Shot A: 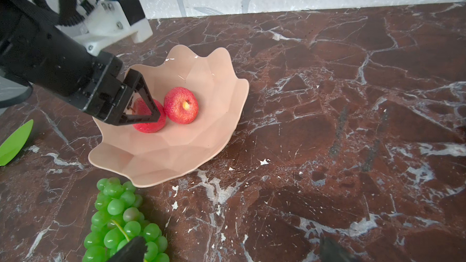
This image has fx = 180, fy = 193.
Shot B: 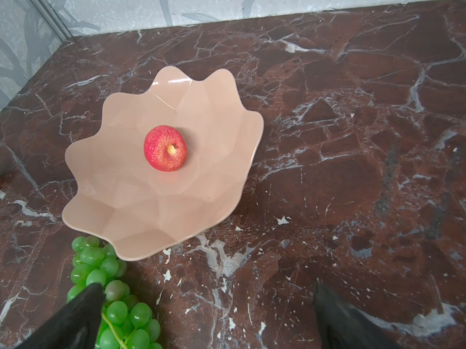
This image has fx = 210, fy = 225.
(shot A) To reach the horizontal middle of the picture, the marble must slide left.
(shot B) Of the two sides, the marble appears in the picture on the right.
